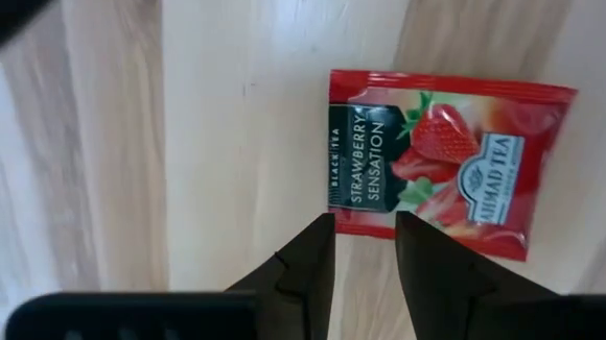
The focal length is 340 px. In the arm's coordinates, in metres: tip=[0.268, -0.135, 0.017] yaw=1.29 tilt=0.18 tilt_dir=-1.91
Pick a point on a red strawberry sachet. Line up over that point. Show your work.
Red strawberry sachet: pixel (442, 140)
Spot straight below the gripper: (373, 196)
Error right in the image: about 0.023 m
Error up in the image: about 0.024 m
Image right, in the arm's axes = (cos(yaw), sin(yaw)) = (cos(1.29), sin(1.29)) = (0.277, 0.961)
Image up, in the arm's axes = (-sin(yaw), cos(yaw)) = (-0.961, 0.277)
Move = error right * image right + error up * image up = 0.023 * (0.277, 0.961) + 0.024 * (-0.961, 0.277) = (-0.017, 0.029) m
Goal = tip + move = (0.268, -0.135) + (-0.017, 0.029) = (0.251, -0.106) m
Length of the move = sqrt((-0.017)^2 + 0.029^2) = 0.034 m
Lined up already (within 0.02 m)? 0.034 >= 0.02, so no
